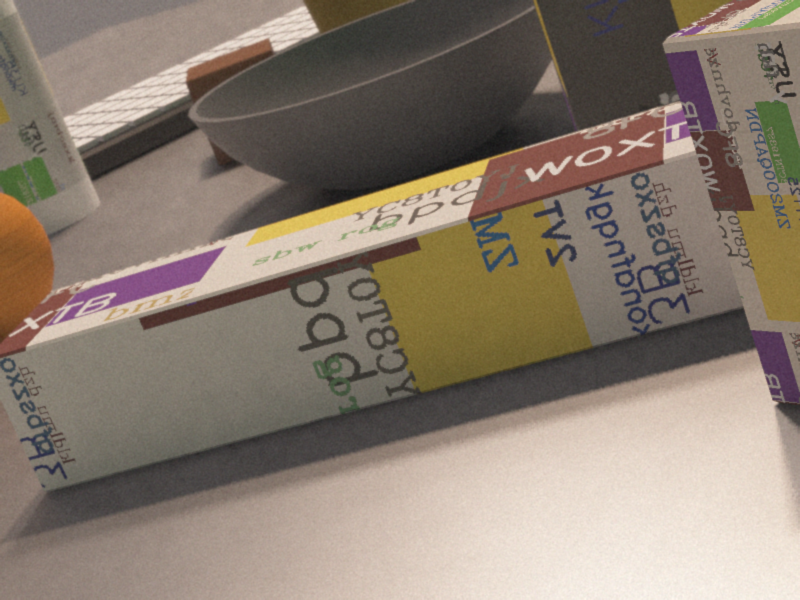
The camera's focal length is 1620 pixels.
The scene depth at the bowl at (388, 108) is 53.4 cm.
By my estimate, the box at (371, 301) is 37.5 cm from the camera.
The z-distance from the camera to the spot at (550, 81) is 64.3 cm.
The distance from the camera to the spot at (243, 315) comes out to 38.2 cm.
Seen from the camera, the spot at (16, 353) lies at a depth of 39.6 cm.
